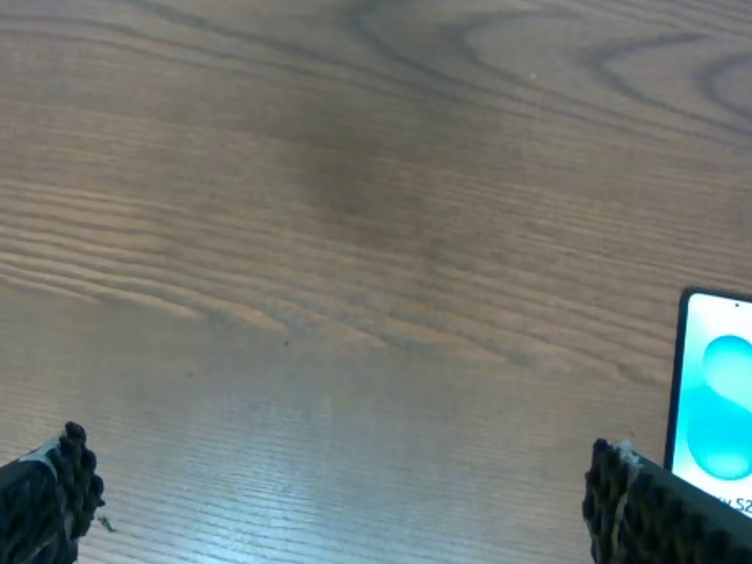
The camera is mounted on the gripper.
find the forward offset of the phone seen at (731, 336) from the fingertips along the gripper's axis
Give it in metres. Number only.
0.258

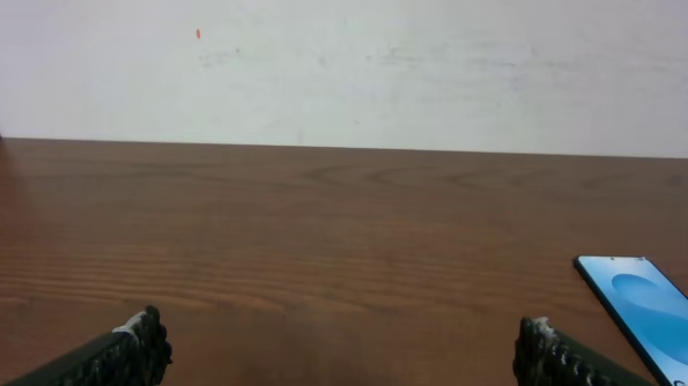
find the forward offset of the phone seen at (663, 324) from the fingertips along the gripper's axis
Give it in metres. Number only.
0.163

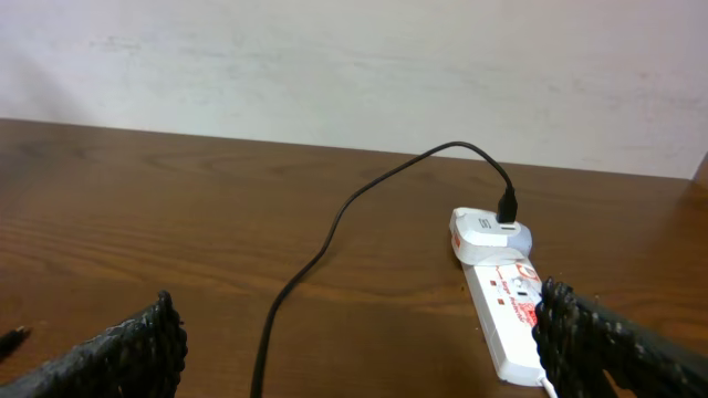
find the forward offset of the white adapter seen at (490, 243) from the fingertips along the gripper's axis
Give it in metres. Number only.
0.208

